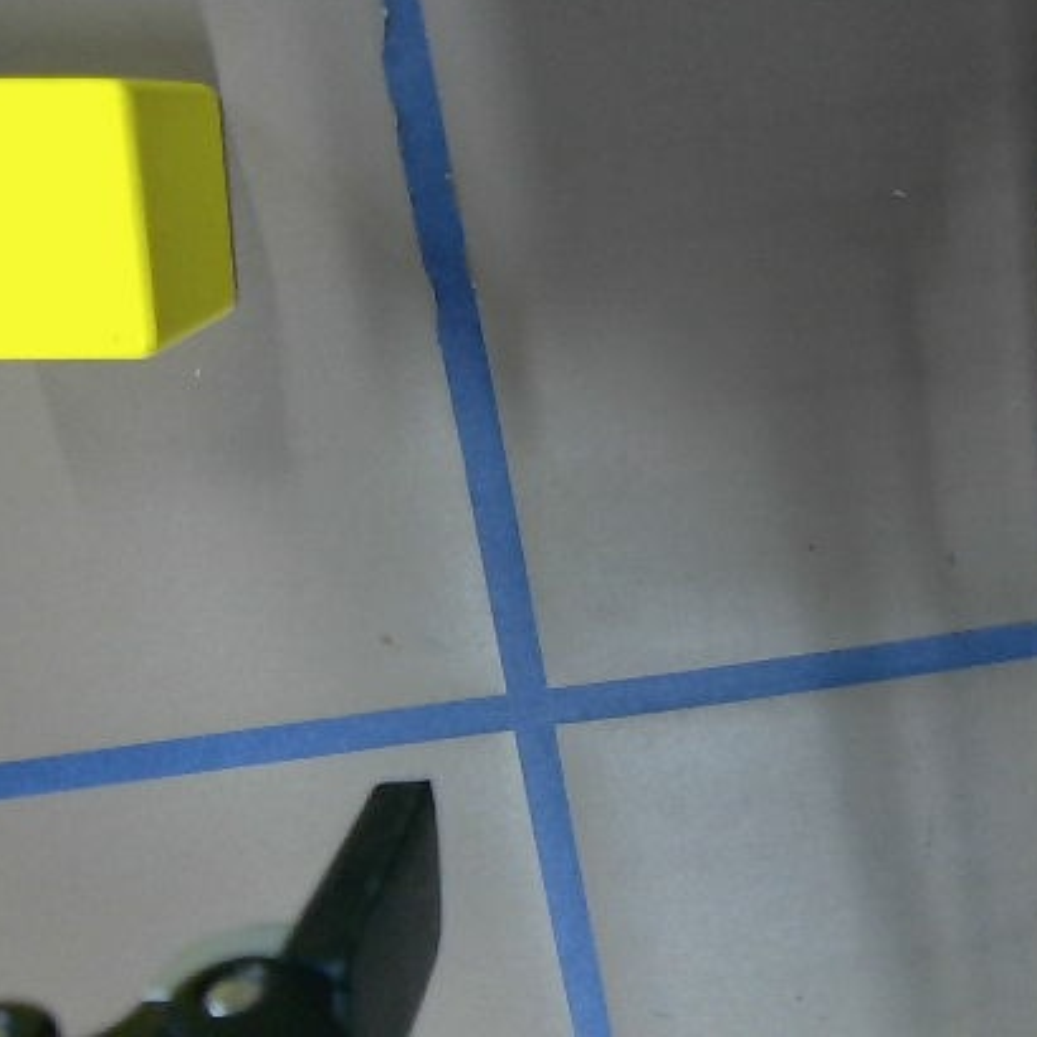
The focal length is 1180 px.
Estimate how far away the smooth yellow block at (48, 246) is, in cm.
20.4
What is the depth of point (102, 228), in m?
0.207
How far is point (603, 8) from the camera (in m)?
0.250
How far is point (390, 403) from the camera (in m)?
0.271
